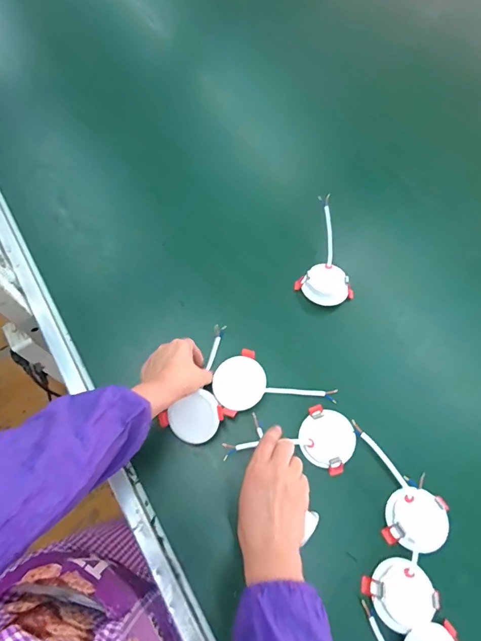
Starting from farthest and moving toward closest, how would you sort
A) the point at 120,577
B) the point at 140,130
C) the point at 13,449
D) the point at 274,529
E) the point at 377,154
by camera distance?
the point at 377,154, the point at 140,130, the point at 120,577, the point at 274,529, the point at 13,449

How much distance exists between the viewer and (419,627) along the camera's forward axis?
0.465 m

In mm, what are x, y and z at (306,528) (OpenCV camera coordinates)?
(70, 222, 437)

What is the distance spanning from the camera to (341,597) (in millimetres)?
504

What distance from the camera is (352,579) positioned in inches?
19.93

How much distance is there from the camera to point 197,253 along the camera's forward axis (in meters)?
0.835

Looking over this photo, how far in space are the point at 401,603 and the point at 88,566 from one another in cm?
36.4

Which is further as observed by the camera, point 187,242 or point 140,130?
point 187,242

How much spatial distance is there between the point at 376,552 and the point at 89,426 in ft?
1.271

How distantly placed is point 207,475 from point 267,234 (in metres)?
0.522

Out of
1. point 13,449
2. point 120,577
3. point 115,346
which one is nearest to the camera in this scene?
point 13,449

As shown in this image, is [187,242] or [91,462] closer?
[91,462]

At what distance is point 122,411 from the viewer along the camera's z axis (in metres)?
0.420

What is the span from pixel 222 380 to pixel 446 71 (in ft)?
2.554

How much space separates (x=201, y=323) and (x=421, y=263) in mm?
499

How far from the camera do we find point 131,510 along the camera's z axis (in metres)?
0.514

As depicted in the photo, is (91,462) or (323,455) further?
(323,455)

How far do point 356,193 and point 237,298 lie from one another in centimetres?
35.2

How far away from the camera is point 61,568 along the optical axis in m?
0.456

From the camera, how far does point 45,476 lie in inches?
13.00

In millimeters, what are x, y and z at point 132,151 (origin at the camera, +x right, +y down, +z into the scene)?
(-181, -284, 688)

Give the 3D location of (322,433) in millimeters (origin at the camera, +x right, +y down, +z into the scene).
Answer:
(108, 148, 536)

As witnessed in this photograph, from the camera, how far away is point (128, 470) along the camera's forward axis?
1.785 ft
